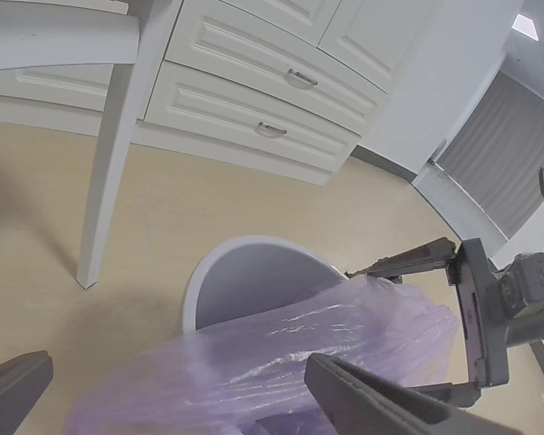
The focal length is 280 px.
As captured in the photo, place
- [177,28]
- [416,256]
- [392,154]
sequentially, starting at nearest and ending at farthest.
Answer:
[416,256] → [177,28] → [392,154]

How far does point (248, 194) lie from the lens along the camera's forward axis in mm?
861

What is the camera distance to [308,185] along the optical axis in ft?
3.831

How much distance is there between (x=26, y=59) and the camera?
0.104 m

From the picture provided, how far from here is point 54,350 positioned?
27.4 centimetres

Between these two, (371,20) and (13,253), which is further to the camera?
(371,20)

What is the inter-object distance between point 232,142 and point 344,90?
0.411 m

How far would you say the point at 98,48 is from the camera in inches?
5.99

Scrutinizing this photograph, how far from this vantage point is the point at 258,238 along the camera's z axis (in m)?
0.290

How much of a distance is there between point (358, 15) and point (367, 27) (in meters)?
0.056

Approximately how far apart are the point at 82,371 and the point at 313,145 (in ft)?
3.175

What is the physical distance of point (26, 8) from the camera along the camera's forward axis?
0.087m

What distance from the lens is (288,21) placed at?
0.677 m

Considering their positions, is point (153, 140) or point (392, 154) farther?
point (392, 154)

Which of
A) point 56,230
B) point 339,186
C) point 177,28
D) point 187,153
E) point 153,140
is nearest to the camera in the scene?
point 56,230

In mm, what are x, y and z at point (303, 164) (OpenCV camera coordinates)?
(124, -200, 1095)

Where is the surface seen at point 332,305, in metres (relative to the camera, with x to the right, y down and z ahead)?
(0.047, 0.064, 0.210)

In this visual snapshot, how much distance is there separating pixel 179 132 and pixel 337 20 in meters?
0.573

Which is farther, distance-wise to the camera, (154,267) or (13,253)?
(154,267)

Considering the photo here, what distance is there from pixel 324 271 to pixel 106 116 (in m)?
0.283

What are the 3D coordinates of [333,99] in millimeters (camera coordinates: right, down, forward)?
(218, -382, 916)

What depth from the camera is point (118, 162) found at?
256 mm

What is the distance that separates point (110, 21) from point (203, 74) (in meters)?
0.584
